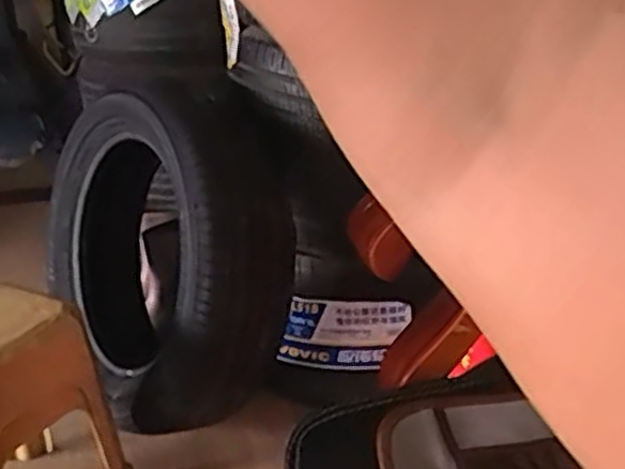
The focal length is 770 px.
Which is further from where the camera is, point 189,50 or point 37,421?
point 189,50

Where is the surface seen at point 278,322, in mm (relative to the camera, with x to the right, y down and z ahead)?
(-54, 141, 1236)

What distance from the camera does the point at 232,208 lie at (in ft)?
3.800

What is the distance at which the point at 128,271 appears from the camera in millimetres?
1595

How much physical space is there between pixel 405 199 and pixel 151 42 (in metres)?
1.521

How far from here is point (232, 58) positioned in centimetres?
131.0

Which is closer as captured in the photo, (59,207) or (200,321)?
(200,321)

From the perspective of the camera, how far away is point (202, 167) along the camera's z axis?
3.688 ft

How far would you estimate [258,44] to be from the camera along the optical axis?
1.238 metres

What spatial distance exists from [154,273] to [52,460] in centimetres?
44.5

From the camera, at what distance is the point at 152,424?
4.130ft

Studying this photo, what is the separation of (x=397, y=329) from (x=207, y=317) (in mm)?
360

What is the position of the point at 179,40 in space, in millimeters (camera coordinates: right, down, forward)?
(-266, -388, 1553)

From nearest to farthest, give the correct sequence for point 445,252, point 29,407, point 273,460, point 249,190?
point 445,252
point 29,407
point 249,190
point 273,460

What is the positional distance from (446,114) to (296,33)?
1.41 inches

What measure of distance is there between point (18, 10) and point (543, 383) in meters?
2.819

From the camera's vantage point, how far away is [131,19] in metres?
1.593

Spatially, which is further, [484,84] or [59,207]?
[59,207]

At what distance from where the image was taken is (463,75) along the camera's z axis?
0.135 m

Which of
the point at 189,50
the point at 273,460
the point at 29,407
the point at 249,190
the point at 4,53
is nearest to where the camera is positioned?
the point at 29,407

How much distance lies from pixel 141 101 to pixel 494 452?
0.806 metres

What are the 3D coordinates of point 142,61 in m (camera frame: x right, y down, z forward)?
(-0.353, -0.360, 1.623)

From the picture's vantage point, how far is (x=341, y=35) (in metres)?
0.145
